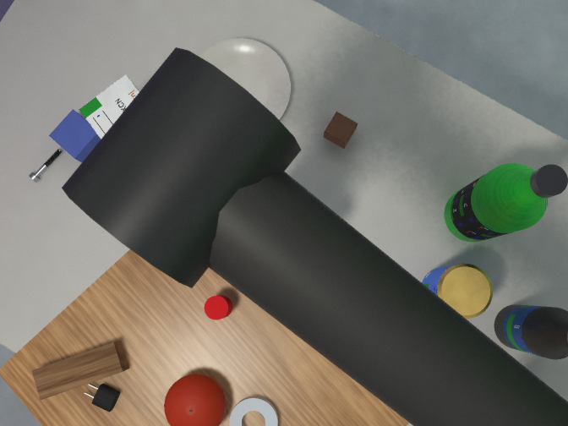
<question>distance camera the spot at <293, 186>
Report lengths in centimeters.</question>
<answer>38.1 centimeters</answer>
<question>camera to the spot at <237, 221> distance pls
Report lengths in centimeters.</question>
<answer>36.0 centimeters</answer>
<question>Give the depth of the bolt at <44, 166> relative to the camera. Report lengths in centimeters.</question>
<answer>95.3 centimeters</answer>
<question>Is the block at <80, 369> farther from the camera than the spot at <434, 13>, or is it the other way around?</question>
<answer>the spot at <434, 13></answer>
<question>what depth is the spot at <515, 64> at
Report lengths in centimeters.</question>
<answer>168.9 centimeters</answer>
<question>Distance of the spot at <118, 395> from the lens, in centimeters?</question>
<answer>91.8 centimeters</answer>
